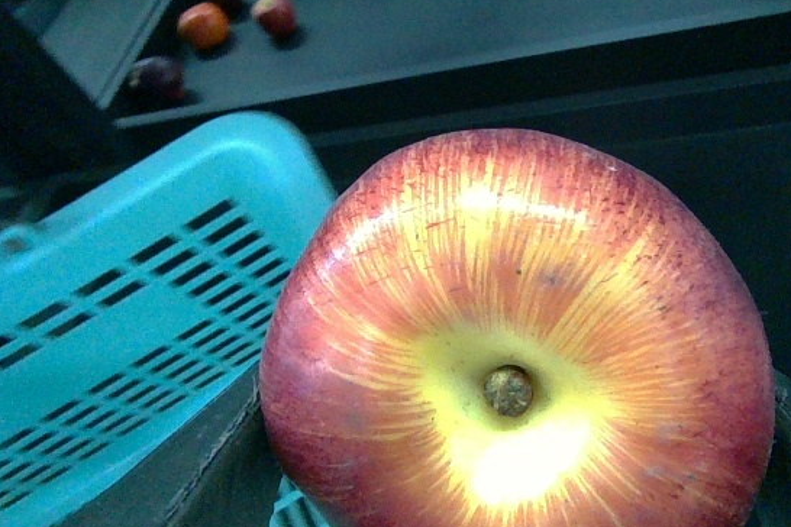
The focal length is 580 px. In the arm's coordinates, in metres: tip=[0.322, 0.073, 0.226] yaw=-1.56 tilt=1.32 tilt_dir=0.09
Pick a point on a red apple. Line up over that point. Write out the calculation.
Red apple: at (513, 367)
Spot straight below the gripper: (507, 370)
Offset right in the image ≈ 0.005 m
Offset up in the image ≈ -0.013 m
Image right, in the arm's axes = (cos(yaw), sin(yaw)) = (cos(-1.56), sin(-1.56)) = (0.011, -1.000)
Image up, in the arm's axes = (-sin(yaw), cos(yaw)) = (1.000, 0.011)
Move = offset right × image right + offset up × image up = 0.005 × (0.011, -1.000) + (-0.013) × (1.000, 0.011) = (-0.013, -0.005) m
Target = tip + move = (0.322, 0.073) + (-0.013, -0.005) = (0.309, 0.068) m
Distance to move = √((-0.013)² + (-0.005)²) = 0.014 m
Lined up before moving (within 0.02 m)? 0.014 < 0.02, so yes
